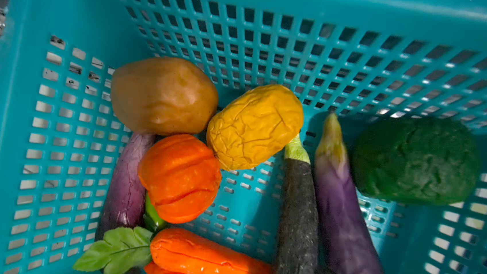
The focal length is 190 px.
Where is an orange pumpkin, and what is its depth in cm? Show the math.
Position in the image: (179, 167)
Edge pixels: (160, 140), (202, 212)
Span in pixels = √((202 - 160)² + (212 - 140)²) = 83 px
Real span ≈ 6.1 cm
Depth = focal length · real span / span in pixels = 190 · 6.1 / 83 = 14.0 cm
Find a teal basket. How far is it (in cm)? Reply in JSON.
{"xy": [376, 51], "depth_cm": 10.5}
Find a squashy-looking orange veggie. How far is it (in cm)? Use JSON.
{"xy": [183, 253], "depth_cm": 17.7}
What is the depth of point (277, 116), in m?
0.14
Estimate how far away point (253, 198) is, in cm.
19.5
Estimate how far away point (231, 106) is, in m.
0.15
